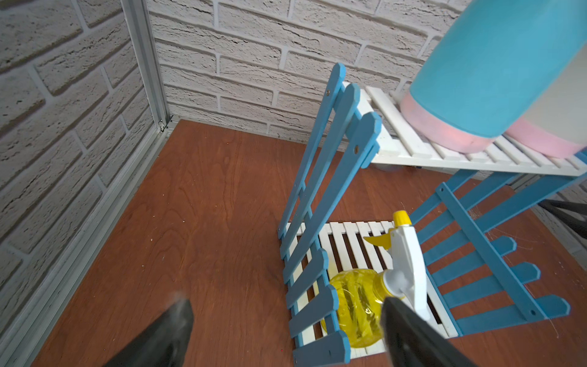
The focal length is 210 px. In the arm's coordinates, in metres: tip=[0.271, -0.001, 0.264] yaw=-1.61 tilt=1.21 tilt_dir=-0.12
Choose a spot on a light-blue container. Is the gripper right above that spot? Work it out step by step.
Light-blue container: at (510, 43)
Where the gripper would land: (249, 361)
Gap right in the picture: about 0.118 m
Gap up in the picture: about 0.120 m
Picture right, in the arm's axes = (cos(yaw), sin(yaw)) = (cos(-1.61), sin(-1.61)) = (-0.039, -0.999)
Picture up, in the arm's axes = (-sin(yaw), cos(yaw)) = (0.999, -0.039)
Move = gap right * picture right + gap up * picture up = 0.118 * (-0.039, -0.999) + 0.120 * (0.999, -0.039) = (0.115, -0.123) m
Goal = tip + move = (0.271, -0.001) + (0.115, -0.123) = (0.386, -0.124) m
Length of the move = sqrt(0.115^2 + (-0.123)^2) = 0.168 m
Lined up (within 0.02 m)? 0.168 >= 0.02, so no
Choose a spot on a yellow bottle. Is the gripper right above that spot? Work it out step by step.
Yellow bottle: at (361, 289)
Where the gripper would land: (249, 361)
Gap right in the picture: about 0.122 m
Gap up in the picture: about 0.058 m
Picture right, in the arm's axes = (cos(yaw), sin(yaw)) = (cos(-1.61), sin(-1.61)) = (-0.039, -0.999)
Picture up, in the arm's axes = (-sin(yaw), cos(yaw)) = (0.999, -0.039)
Move = gap right * picture right + gap up * picture up = 0.122 * (-0.039, -0.999) + 0.058 * (0.999, -0.039) = (0.053, -0.124) m
Goal = tip + move = (0.271, -0.001) + (0.053, -0.124) = (0.324, -0.125) m
Length of the move = sqrt(0.053^2 + (-0.124)^2) = 0.135 m
Lined up (within 0.02 m)? 0.135 >= 0.02, so no
